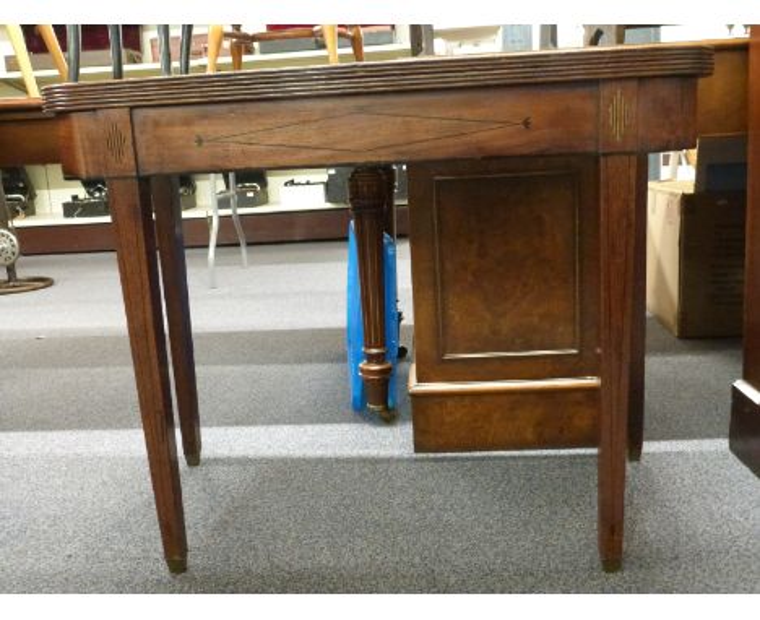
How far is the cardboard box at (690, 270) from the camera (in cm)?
183.6
